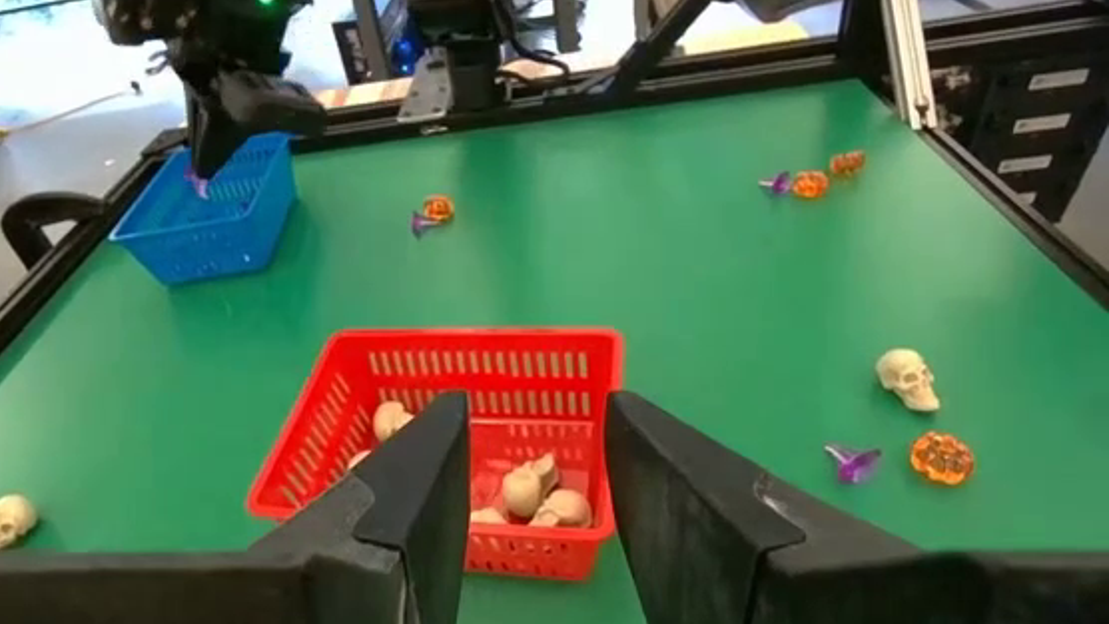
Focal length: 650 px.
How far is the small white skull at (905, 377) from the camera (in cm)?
31.1
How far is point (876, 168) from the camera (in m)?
0.49
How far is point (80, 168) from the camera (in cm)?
293.1
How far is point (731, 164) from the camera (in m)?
0.53
